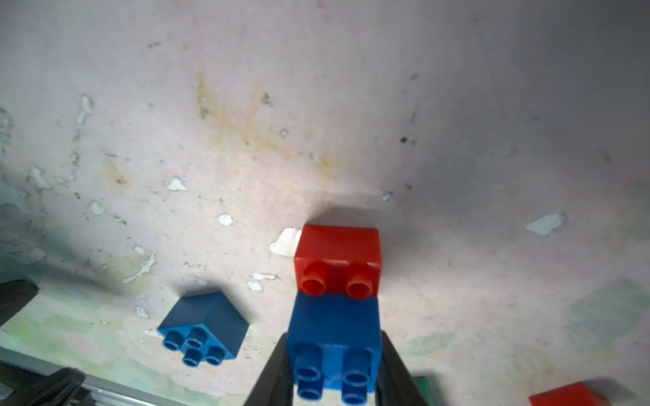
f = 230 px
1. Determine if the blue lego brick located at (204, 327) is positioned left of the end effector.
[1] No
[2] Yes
2
